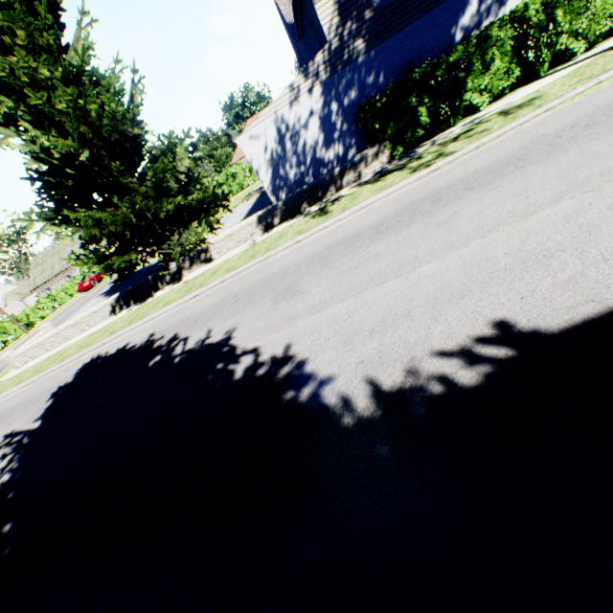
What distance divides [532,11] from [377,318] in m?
11.7

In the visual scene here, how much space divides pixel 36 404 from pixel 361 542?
438 inches

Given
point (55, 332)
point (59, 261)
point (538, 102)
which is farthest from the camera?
point (59, 261)

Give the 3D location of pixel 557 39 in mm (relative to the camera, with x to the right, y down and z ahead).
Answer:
(7607, -8071, 9273)

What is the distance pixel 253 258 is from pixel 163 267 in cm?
523

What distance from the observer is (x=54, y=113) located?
372 inches

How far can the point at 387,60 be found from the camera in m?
12.1

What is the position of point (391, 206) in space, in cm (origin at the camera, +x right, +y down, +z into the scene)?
(210, -248, 758)

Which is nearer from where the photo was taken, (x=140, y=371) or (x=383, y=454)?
(x=383, y=454)

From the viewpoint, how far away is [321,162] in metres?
13.9

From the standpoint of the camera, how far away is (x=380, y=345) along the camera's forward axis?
380 cm

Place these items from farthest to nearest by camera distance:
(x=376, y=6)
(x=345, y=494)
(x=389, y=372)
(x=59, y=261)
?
(x=59, y=261), (x=376, y=6), (x=389, y=372), (x=345, y=494)

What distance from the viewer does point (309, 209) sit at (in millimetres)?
11336

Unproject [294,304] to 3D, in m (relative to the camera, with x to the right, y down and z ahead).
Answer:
(-0.23, -0.05, 5.92)

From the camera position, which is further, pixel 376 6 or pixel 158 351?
pixel 376 6

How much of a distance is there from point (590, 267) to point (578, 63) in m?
10.1

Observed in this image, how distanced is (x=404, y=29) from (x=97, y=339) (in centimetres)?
1664

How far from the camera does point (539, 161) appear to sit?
5543 mm

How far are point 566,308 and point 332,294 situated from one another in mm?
3246

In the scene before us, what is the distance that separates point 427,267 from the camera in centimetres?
464

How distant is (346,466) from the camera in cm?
278

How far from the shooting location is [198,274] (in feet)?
39.4

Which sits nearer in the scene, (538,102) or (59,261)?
(538,102)
